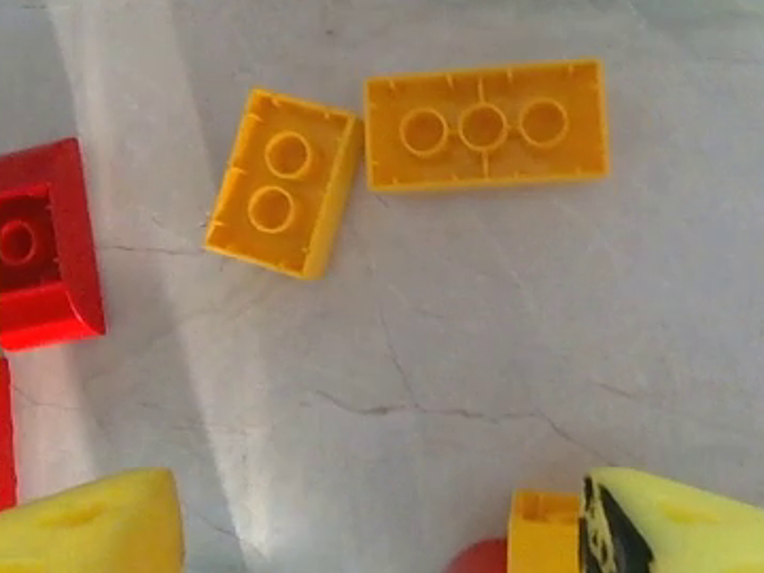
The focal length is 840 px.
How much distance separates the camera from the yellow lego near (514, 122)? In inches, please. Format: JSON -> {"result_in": 8.9}
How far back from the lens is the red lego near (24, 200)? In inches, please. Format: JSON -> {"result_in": 9.9}
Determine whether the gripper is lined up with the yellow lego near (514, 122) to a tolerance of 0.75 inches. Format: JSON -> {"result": false}
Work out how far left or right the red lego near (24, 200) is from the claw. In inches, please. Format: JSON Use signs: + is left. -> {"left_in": 4.2}
